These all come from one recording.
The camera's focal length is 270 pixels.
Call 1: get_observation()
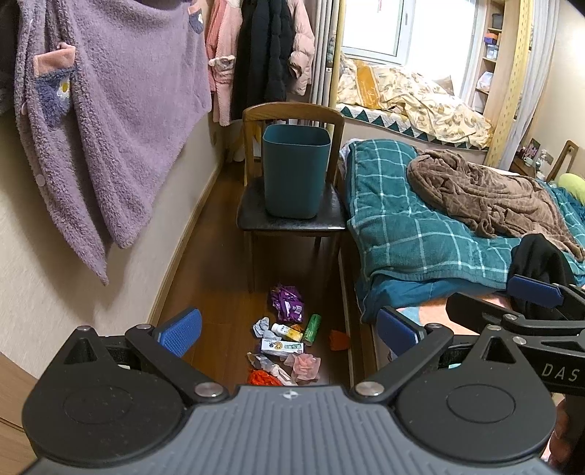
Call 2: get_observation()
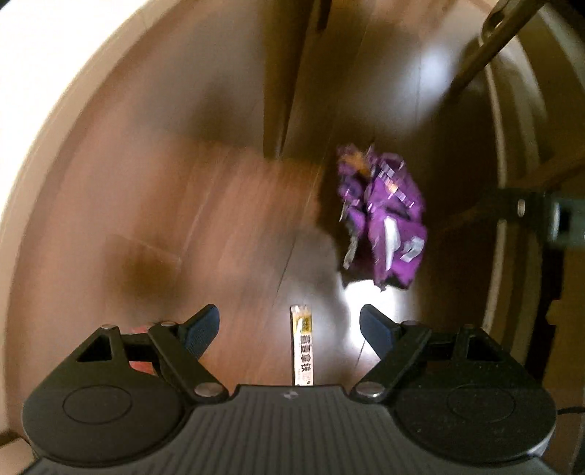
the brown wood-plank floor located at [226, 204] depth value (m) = 0.38
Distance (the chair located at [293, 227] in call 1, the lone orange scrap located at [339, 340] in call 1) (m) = 0.55
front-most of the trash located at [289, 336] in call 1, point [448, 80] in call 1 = trash located at [289, 336] in call 1
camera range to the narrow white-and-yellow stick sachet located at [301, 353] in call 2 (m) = 0.38
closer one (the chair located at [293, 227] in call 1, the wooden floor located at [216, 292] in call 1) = chair
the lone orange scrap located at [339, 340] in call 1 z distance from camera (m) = 1.13
